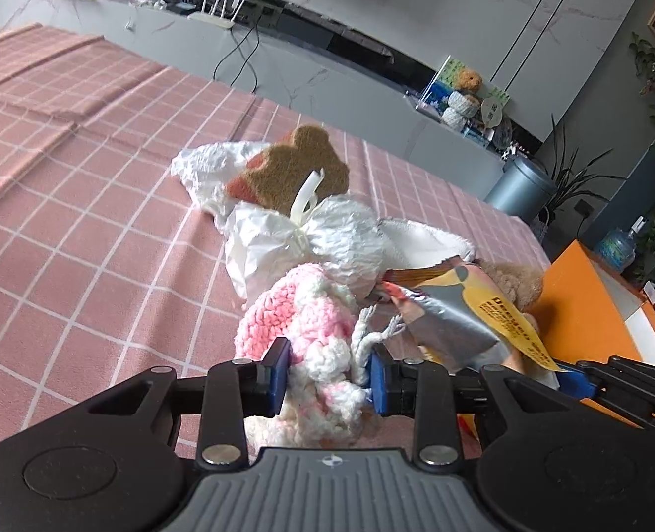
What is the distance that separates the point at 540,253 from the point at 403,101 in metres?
1.09

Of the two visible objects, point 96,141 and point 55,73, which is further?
point 55,73

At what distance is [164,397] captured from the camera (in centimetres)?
7.6

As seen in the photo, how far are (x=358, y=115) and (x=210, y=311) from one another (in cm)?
137.7

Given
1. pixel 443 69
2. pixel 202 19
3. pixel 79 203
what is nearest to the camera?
pixel 79 203

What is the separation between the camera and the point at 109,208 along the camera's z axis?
246 mm

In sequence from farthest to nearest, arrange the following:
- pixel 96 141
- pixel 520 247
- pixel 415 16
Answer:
pixel 415 16 > pixel 520 247 > pixel 96 141

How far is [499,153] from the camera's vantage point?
62.53 inches

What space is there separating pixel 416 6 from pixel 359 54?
351mm

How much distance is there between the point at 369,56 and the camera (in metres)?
1.48

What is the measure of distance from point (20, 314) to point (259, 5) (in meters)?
1.62

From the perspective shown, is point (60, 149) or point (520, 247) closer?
point (60, 149)

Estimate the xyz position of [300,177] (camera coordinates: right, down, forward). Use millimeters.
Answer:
(-22, -71, 293)

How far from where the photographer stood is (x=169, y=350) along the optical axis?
19.6 cm

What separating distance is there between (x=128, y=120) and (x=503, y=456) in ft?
1.37

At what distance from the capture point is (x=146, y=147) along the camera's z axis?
0.32 meters

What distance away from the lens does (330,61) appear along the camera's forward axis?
1.38m

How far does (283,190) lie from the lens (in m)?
0.28

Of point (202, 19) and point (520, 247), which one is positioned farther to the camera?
point (202, 19)

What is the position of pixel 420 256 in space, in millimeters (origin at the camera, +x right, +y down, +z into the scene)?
(87, -9, 341)

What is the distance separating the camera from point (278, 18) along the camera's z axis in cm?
136.2

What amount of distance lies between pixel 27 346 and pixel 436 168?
164.2cm

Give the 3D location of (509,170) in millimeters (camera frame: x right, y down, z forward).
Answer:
(797, -413, 1444)
